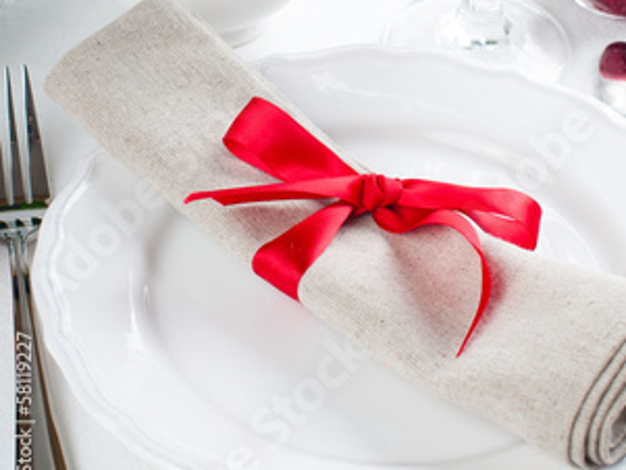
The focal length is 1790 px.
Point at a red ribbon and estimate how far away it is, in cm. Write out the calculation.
Location: (356, 198)
Opposite edges: (194, 194), (535, 240)
Size in pixels = √((535 - 194)² + (240 - 194)²) = 344 px
Physical size ≈ 12.6 cm
Depth = focal length × physical size / size in pixels = 1790 × 12.6 / 344 = 65.6 cm
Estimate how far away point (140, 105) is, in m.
0.691
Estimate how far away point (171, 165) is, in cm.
67.4
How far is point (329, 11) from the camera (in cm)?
79.6
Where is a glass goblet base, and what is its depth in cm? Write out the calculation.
Location: (493, 48)
Opposite edges: (392, 19), (568, 48)
Size in pixels = √((568 - 392)² + (48 - 19)²) = 178 px
Physical size ≈ 7.9 cm
Depth = focal length × physical size / size in pixels = 1790 × 7.9 / 178 = 79.4 cm
